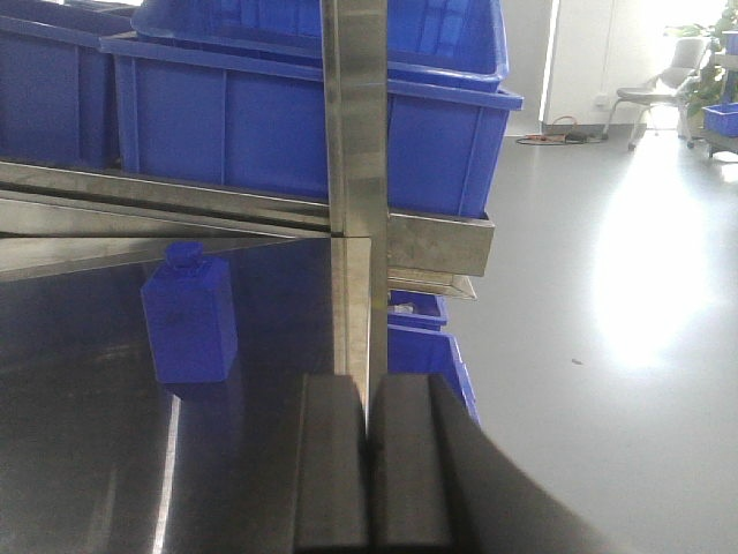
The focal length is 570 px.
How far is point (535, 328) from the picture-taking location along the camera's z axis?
76.45 inches

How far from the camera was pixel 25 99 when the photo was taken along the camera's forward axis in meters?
0.693

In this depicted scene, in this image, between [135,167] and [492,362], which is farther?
[492,362]

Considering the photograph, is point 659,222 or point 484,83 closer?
point 484,83

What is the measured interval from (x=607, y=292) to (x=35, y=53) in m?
2.028

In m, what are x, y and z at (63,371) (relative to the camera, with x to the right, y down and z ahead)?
(-0.205, 0.076, 0.387)

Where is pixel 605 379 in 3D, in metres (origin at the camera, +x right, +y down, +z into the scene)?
(0.693, 0.351, 1.668)

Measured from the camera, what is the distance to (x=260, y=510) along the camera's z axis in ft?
0.257

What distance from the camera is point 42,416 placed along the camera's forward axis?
343mm

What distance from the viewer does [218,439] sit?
32.4 centimetres

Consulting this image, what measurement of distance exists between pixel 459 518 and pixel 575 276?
239.1 centimetres

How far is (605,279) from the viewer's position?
7.471ft

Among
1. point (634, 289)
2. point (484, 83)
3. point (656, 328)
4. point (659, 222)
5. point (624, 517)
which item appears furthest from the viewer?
point (659, 222)

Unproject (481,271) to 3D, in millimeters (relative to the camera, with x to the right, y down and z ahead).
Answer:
(139, 16, 698)

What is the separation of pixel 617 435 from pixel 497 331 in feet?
1.819

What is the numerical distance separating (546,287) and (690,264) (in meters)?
0.680

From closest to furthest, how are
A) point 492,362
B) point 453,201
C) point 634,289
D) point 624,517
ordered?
point 453,201
point 624,517
point 492,362
point 634,289

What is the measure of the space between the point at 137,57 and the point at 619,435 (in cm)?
137.5

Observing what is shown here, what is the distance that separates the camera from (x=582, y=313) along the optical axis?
6.679 ft

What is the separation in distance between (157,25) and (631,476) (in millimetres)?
1313

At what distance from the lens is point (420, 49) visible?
94.4cm

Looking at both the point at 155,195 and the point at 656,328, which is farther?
the point at 656,328

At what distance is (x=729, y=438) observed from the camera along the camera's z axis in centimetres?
142.3
